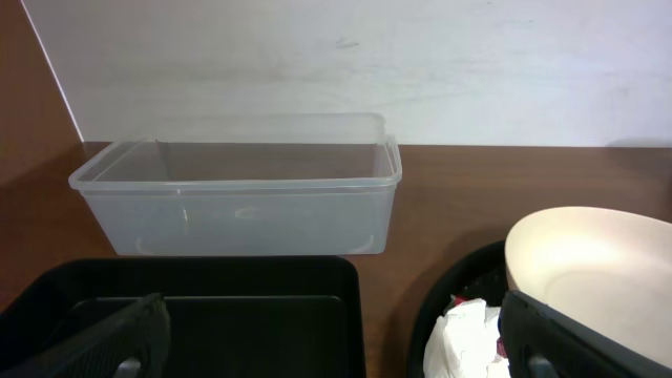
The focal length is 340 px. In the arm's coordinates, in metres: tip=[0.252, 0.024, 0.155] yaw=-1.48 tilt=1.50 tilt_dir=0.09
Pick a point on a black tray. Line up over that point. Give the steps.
Black tray: at (265, 311)
Where the gripper would land: below the picture
Gap right in the picture ~ -0.064 m
Gap up in the picture ~ 0.138 m
Picture right, in the arm's axes = (cos(yaw), sin(yaw)) = (cos(-1.48), sin(-1.48)) = (0.091, -0.996)
Picture up, in the arm's axes = (-sin(yaw), cos(yaw)) = (0.996, 0.091)
Move = gap right * picture right + gap up * picture up = -0.064 * (0.091, -0.996) + 0.138 * (0.996, 0.091) = (0.132, 0.076) m
Target = tip + move = (0.252, 0.024) + (0.132, 0.076) = (0.384, 0.100) m
Distance to move = sqrt(0.132**2 + 0.076**2) = 0.152 m
Lined up before the move (within 0.02 m)? 0.152 >= 0.02, so no
